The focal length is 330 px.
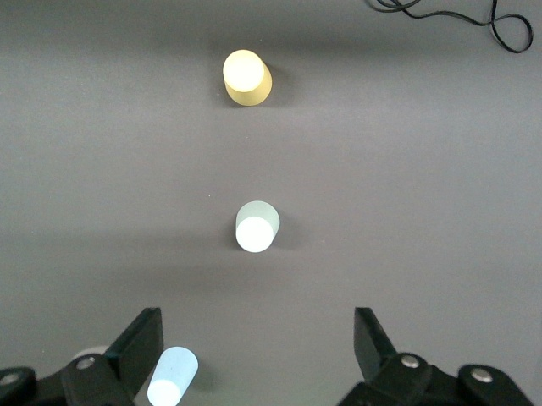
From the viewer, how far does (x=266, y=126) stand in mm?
549

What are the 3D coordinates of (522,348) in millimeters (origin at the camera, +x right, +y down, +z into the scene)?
(474, 274, 619)

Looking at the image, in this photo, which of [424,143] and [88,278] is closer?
[424,143]

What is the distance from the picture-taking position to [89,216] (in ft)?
1.905

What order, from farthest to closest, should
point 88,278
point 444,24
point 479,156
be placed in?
point 88,278 > point 479,156 > point 444,24

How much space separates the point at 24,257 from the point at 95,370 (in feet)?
2.093

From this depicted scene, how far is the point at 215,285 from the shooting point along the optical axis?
0.602 m

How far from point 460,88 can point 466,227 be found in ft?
0.781

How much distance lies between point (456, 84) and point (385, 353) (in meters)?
0.555

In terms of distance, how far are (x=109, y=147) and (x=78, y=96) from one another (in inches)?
3.82

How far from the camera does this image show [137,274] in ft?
1.966

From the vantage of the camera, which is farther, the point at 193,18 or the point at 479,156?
the point at 479,156

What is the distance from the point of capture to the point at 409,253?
58.7cm

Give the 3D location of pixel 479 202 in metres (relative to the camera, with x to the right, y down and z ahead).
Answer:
(0.361, -0.003, 0.569)

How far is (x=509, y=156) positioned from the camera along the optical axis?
55.4 cm

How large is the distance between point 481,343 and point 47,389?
2.387 feet

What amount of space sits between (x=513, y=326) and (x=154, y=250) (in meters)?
0.683

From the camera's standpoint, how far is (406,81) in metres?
0.534

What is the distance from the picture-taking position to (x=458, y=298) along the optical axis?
1.974ft

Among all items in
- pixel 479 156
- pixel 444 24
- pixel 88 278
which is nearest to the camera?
pixel 444 24

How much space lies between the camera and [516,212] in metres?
0.571

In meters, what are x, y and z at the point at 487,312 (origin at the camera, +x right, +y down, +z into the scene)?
(0.400, 0.203, 0.606)
